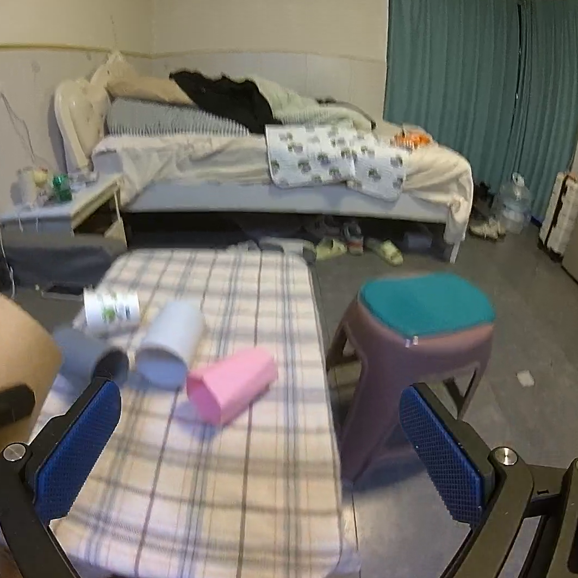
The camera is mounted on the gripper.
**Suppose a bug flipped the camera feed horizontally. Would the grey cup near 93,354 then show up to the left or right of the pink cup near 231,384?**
right

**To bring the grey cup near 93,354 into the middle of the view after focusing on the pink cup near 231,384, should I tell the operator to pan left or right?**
left

